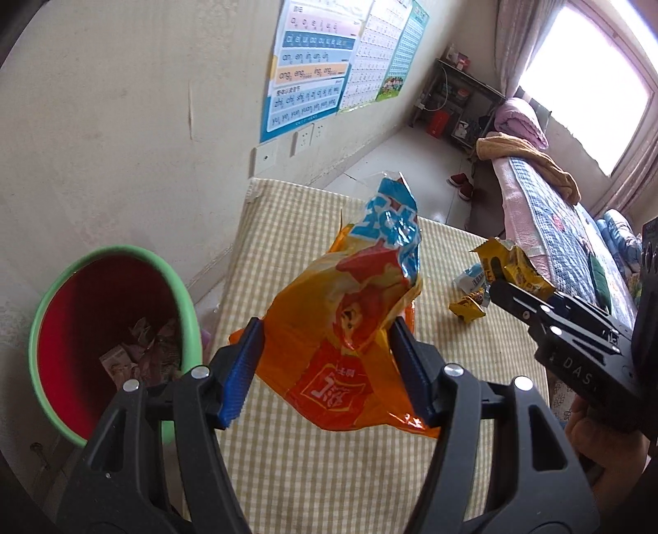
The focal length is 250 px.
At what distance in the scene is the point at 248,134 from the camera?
50.9 centimetres

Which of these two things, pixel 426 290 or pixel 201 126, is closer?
pixel 426 290

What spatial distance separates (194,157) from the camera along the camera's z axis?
1.347 feet

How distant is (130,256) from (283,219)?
0.712ft

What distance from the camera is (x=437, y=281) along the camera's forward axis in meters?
0.359

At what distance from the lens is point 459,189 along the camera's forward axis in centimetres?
151.2

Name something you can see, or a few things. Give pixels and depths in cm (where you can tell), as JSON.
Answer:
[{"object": "orange snack bag", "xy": [349, 328], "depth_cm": 10.1}, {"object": "green-rimmed red bin", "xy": [102, 340]}]

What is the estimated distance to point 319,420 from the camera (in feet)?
0.341

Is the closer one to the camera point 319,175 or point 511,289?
point 511,289

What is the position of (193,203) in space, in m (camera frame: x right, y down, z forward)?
(-0.288, -0.115, 0.482)

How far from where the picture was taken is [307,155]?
0.834m

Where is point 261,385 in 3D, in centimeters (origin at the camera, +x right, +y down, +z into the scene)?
(-6.5, 12.7, 22.2)

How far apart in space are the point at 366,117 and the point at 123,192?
1111 mm

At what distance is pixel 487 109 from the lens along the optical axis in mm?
1789

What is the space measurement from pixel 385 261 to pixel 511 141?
1576 millimetres

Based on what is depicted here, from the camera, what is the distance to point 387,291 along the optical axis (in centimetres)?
10.2

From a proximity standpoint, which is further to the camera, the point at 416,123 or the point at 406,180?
the point at 416,123

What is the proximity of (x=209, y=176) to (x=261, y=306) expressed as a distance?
1.170ft
